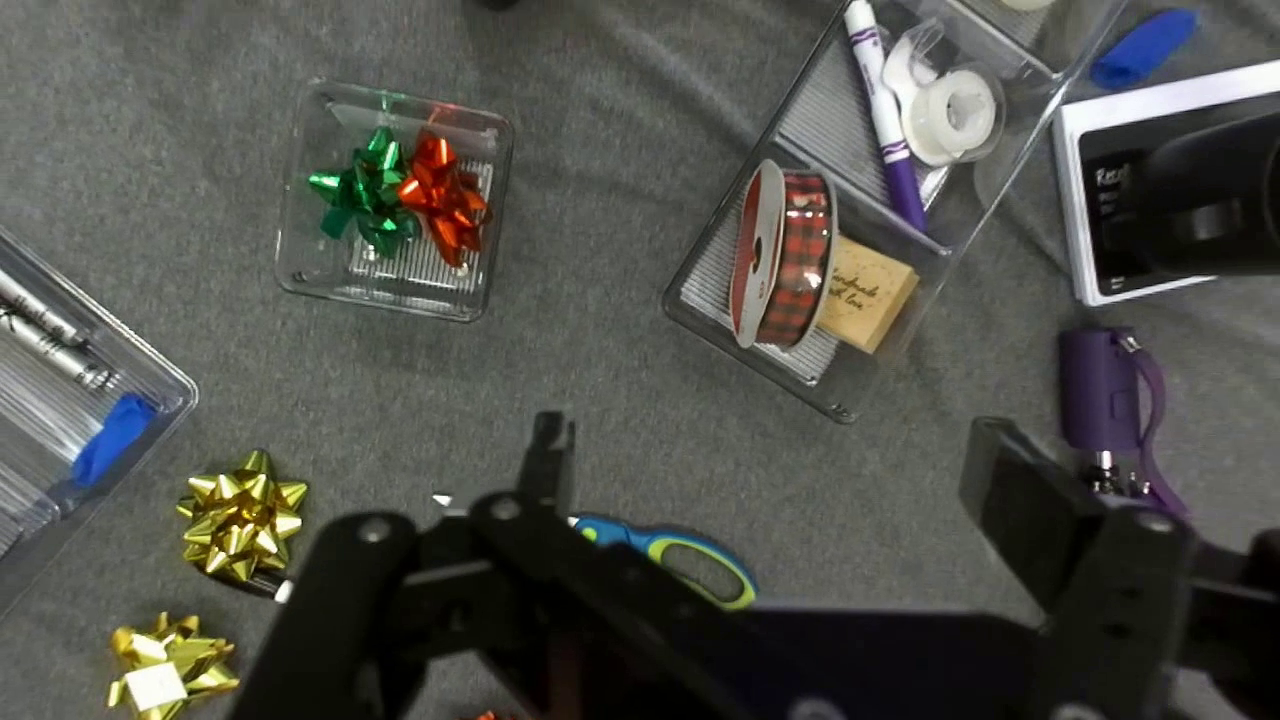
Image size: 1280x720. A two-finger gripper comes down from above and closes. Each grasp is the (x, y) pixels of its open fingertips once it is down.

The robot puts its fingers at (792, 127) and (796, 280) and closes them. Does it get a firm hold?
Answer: No

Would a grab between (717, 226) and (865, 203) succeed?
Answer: Yes

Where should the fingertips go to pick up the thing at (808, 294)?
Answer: [[711, 265], [858, 256]]

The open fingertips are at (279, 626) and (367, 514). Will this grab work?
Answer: No

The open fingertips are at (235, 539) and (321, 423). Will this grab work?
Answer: No

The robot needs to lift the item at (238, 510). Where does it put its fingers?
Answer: [[196, 465], [297, 585]]

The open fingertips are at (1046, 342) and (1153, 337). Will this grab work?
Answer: No

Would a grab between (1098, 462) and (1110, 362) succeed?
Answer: No

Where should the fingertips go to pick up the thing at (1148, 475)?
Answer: [[1062, 413], [1145, 398]]

